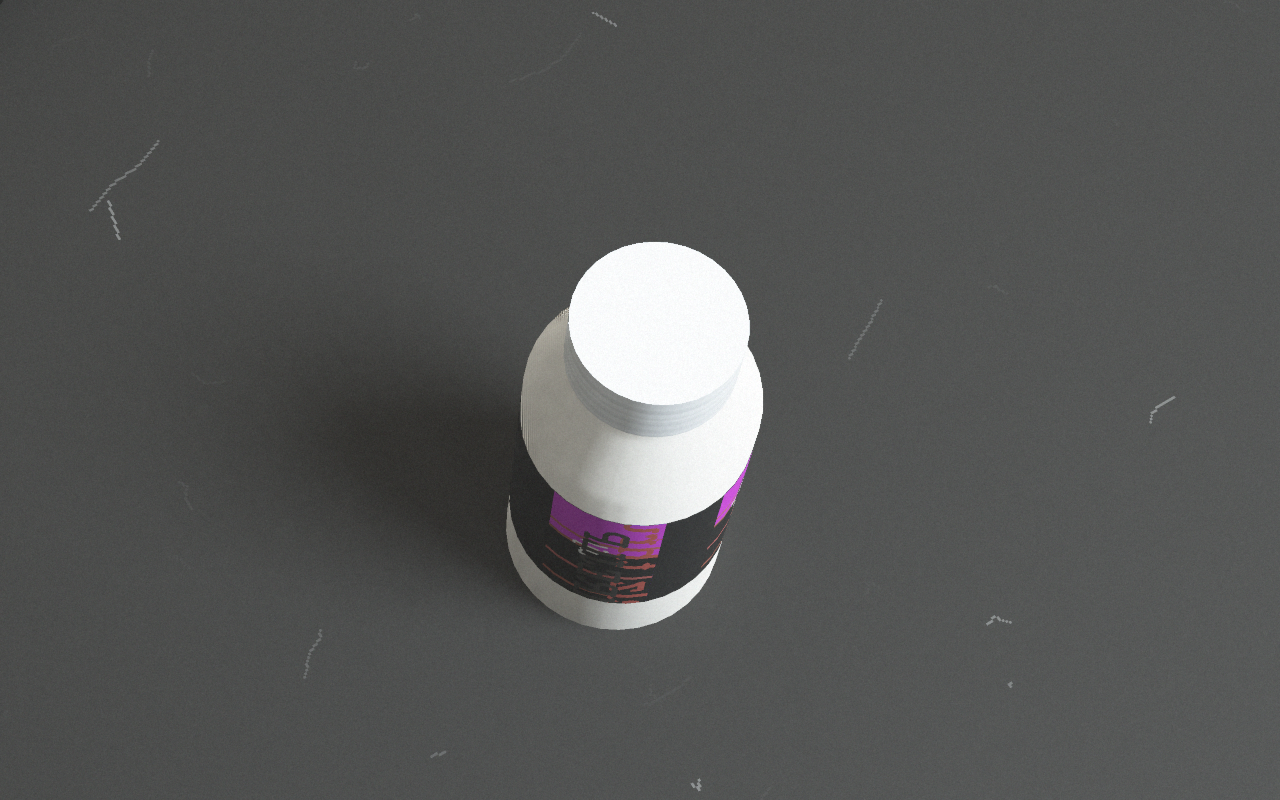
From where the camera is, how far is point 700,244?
533 mm

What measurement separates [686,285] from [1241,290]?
166 millimetres

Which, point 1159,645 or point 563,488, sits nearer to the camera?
point 563,488

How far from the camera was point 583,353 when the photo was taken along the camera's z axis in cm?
41.7

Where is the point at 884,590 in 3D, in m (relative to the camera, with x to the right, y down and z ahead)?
(0.048, 0.038, 0.504)

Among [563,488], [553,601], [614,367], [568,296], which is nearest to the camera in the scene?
[614,367]

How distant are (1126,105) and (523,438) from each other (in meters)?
0.18

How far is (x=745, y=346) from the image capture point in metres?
0.42

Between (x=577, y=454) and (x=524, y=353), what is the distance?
0.09 m

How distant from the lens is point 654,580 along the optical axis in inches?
18.61

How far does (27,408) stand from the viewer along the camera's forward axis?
1.651 ft

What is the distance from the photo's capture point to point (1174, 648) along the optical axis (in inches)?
19.86

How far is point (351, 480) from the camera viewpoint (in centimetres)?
50.3

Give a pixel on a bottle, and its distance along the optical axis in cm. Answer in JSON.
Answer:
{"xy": [633, 437], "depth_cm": 42.8}

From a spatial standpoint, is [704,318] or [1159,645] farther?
[1159,645]

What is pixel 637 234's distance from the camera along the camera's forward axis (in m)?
0.53

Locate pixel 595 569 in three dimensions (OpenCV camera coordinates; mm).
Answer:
(-8, 31, 467)

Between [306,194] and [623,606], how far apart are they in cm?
11.4
